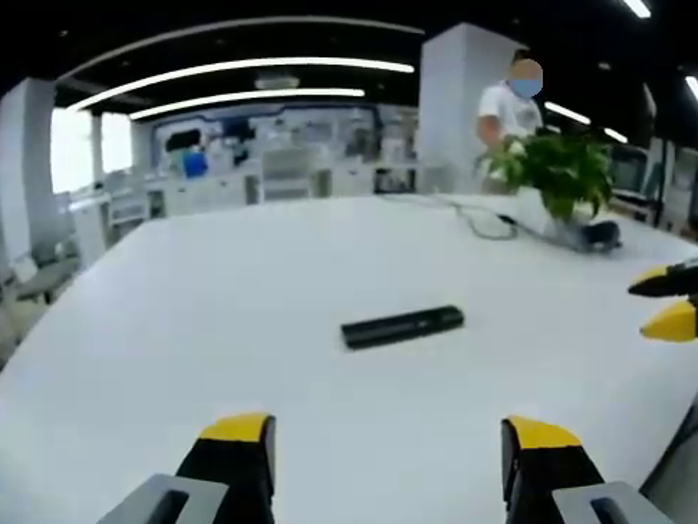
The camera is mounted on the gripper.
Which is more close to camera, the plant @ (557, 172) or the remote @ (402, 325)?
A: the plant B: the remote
B: the remote
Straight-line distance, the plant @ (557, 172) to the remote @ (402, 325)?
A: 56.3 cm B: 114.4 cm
A: 56.3 cm
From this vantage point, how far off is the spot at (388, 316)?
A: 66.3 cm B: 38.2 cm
B: 38.2 cm
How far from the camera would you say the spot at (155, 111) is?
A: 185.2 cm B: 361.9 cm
B: 361.9 cm
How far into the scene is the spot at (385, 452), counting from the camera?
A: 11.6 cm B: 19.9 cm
B: 19.9 cm
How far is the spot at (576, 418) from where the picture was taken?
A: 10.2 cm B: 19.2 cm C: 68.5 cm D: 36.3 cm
B: 19.2 cm
